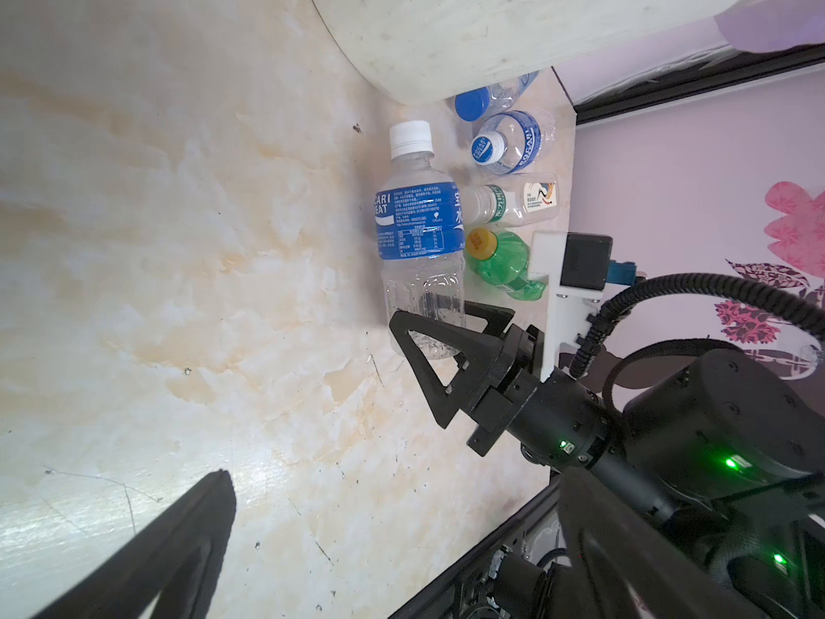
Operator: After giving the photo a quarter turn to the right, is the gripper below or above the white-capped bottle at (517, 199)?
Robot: above
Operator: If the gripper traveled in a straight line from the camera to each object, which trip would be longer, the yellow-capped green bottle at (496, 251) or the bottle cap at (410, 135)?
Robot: the yellow-capped green bottle
